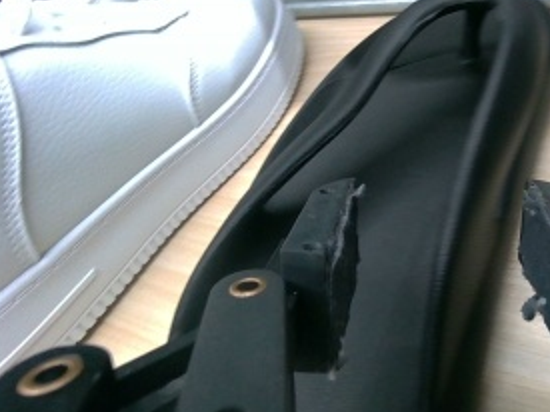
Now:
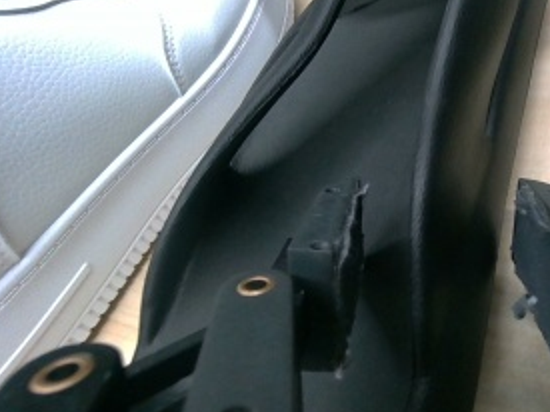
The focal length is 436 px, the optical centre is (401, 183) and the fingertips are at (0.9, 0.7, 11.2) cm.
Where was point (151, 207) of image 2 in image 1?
[155, 223]
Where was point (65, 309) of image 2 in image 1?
[68, 309]
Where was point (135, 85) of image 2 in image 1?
[159, 114]
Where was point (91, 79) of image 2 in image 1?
[124, 106]
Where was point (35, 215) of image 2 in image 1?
[58, 222]
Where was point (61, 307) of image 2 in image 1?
[65, 307]
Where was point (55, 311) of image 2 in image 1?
[59, 310]
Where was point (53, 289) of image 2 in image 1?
[62, 289]
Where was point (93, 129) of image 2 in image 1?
[118, 150]
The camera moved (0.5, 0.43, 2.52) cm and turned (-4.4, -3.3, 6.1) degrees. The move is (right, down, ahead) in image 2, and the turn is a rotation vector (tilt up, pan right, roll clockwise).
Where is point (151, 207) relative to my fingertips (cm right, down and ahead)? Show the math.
In image 1: (155, 223)
Lens distortion: small
Without the rotation = (155, 223) rotated by (4.4, 3.3, -6.1) degrees = (192, 212)
Parallax in x = 192 − 151 = 41 px
Pixels from centre = 192 − 401 = -209 px
Depth = (focal length × move right − pixels from centre × move ahead) ÷ parallax = (436 × 0.5 − (-209) × 2.52) ÷ 41 = (218 − (-526.68)) ÷ 41 = 744.68 ÷ 41 = 18.2 cm
Right of the camera = (x − centre x) × depth ÷ focal length = (151 − 401) × 18.2 ÷ 436 = -10.4 cm
Down from the camera = (y − centre y) × depth ÷ focal length = (207 − 183) × 18.2 ÷ 436 = 1.0 cm
From the fingertips = (right, down, depth) − fingertips = (-10.4, 1.0, 18.2) − (0.9, 0.7, 11.2) = (-11.3, 0.3, 7.0) cm
Is that point where the fingertips would close? no
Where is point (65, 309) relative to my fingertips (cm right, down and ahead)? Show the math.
In image 1: (68, 309)
Lens distortion: small
Without the rotation = (68, 309) rotated by (4.4, 3.3, -6.1) degrees = (125, 300)
Parallax in x = 125 − 65 = 60 px
Pixels from centre = 125 − 401 = -276 px
Depth = (focal length × move right − pixels from centre × move ahead) ÷ parallax = (436 × 0.5 − (-276) × 2.52) ÷ 60 = (218 − (-695.52)) ÷ 60 = 913.52 ÷ 60 = 15.2 cm
Right of the camera ≈ -11.9 cm
Down from the camera ≈ 4.4 cm
From the fingertips = (right, down, depth) − fingertips = (-11.9, 4.4, 15.2) − (0.9, 0.7, 11.2) = (-12.8, 3.7, 4.0) cm
Is that point where the fingertips would close? no
